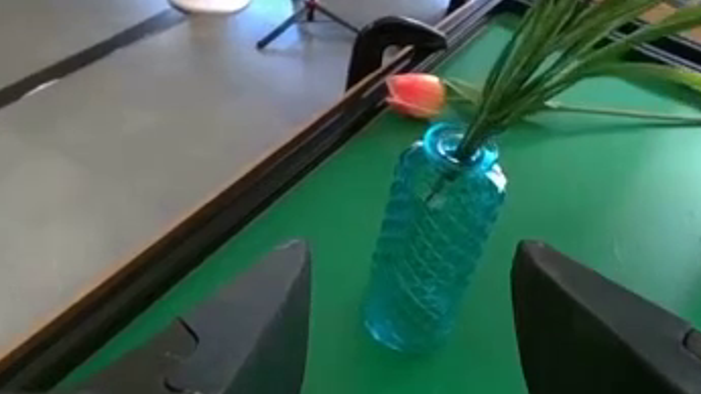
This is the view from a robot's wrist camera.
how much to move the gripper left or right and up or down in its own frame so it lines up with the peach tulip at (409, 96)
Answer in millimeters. right 31, then down 81
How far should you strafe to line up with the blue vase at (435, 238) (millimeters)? right 27
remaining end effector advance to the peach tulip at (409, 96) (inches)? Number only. 16.1
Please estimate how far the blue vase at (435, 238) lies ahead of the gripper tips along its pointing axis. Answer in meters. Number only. 0.183
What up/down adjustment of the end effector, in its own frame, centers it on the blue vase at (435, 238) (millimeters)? down 89
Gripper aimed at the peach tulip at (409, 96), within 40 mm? No.
